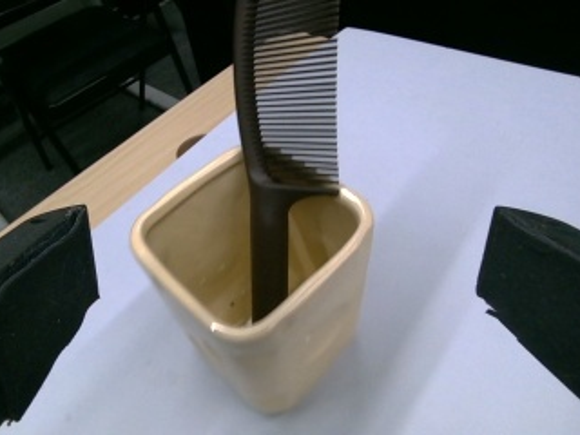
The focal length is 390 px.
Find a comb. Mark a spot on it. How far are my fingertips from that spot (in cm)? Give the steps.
Where the fingertips would meet: pixel (294, 224), depth ≈ 11.2 cm
Comb: pixel (283, 57), depth ≈ 15.5 cm
Ahead = object depth - fingertip depth = 15.5 - 11.2 = 4.3 cm
Right of the fingertips ≈ 0.0 cm
Down from the fingertips ≈ -6.6 cm
Total distance = √(ahead² + right² + down²) = √(4.3² + 0.0² + (-6.6)²) = 7.9 cm
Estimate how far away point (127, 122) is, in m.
1.55
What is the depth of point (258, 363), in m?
0.15
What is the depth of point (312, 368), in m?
0.19
